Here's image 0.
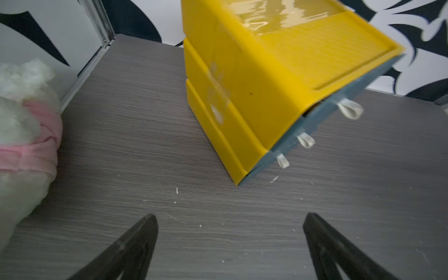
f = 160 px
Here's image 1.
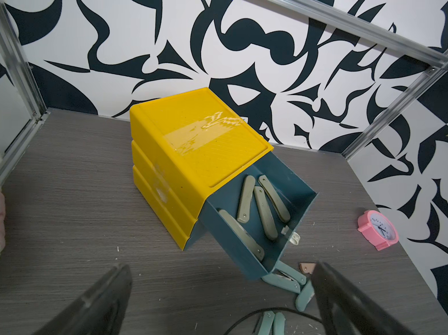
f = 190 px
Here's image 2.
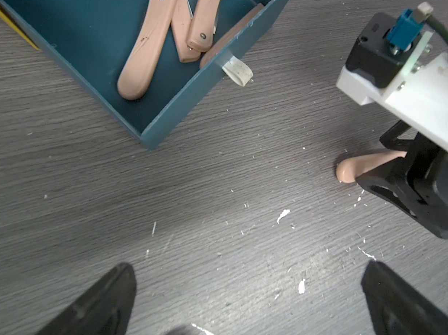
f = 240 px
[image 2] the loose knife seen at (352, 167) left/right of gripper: right
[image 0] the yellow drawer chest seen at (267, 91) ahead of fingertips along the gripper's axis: 6.6 cm
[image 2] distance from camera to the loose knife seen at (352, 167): 24.1 cm
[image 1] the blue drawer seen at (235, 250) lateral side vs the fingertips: right
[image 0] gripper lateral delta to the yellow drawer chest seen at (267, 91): right 3.2 cm
